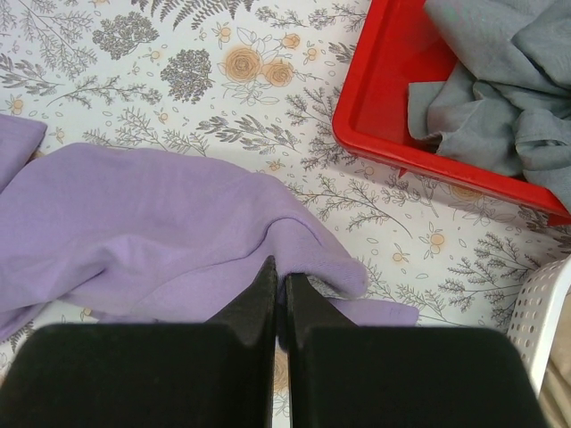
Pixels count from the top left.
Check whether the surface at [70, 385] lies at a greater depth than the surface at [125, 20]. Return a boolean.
False
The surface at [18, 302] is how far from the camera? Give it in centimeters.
29.9
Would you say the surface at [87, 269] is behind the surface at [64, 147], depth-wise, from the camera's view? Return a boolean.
False
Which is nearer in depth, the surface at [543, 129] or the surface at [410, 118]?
surface at [543, 129]
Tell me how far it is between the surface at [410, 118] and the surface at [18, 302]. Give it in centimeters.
39.4
